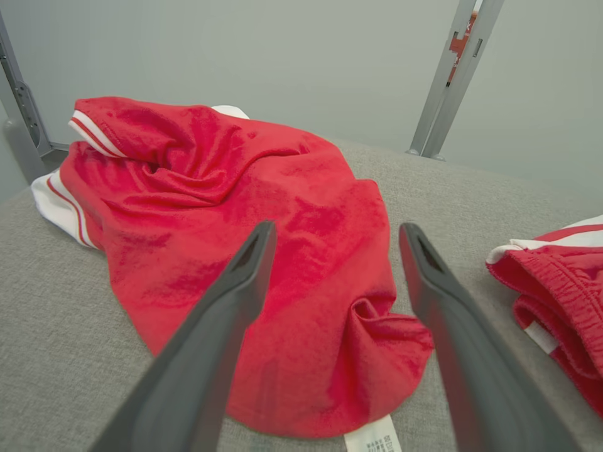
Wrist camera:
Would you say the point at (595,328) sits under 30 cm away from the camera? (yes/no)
Yes
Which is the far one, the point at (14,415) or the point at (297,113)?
The point at (297,113)
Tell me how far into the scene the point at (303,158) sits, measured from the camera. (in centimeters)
27.1 cm
